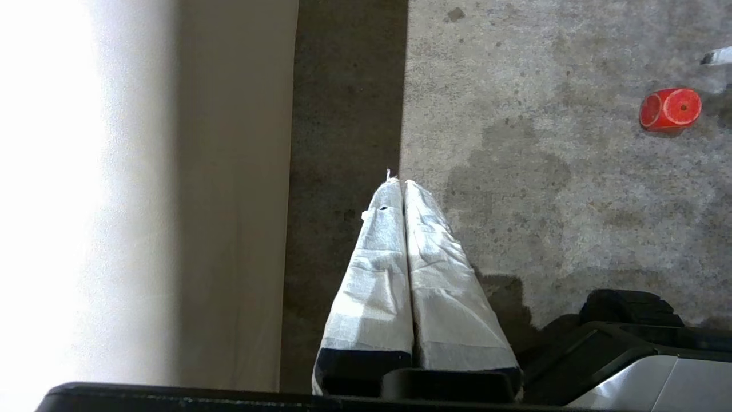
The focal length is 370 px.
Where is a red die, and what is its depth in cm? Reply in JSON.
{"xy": [669, 109], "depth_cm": 49.0}
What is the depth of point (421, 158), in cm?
55.6
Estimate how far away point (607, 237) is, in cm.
55.4
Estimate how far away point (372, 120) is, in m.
0.554
